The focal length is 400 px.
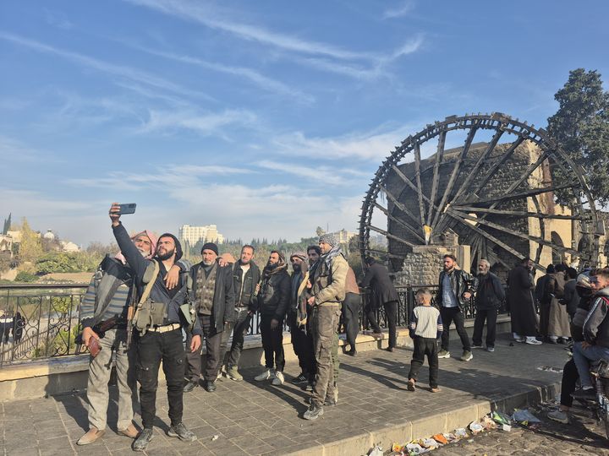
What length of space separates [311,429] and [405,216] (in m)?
18.5

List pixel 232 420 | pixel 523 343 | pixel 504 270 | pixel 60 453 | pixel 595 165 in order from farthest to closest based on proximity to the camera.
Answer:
pixel 595 165 → pixel 504 270 → pixel 523 343 → pixel 232 420 → pixel 60 453

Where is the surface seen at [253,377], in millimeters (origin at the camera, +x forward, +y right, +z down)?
(5480, -694, 2024)

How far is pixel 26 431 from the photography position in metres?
3.58

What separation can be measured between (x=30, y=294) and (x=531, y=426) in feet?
19.9

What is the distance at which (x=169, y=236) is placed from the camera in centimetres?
367

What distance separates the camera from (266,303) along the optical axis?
532 centimetres

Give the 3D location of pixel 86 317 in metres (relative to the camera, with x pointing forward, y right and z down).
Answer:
(3.39, -1.83, 0.75)

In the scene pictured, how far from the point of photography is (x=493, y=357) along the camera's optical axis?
22.6 feet

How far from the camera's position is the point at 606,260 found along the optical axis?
2209 centimetres

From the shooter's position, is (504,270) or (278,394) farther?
(504,270)

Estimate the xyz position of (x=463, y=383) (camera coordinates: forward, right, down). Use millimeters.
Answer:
(5301, 2080, 2046)

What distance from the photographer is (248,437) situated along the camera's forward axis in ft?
11.6

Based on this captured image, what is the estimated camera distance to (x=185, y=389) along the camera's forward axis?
4715mm

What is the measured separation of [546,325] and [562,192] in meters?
14.9

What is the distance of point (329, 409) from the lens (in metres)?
4.26

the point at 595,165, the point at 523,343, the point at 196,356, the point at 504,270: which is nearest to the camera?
the point at 196,356

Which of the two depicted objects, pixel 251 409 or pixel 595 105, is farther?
pixel 595 105

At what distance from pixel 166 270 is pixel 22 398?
250 cm

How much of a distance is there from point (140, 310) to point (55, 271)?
2035 inches

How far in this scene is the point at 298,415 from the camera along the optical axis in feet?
13.4

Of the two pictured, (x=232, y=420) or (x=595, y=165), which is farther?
(x=595, y=165)

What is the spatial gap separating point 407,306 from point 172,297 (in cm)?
602
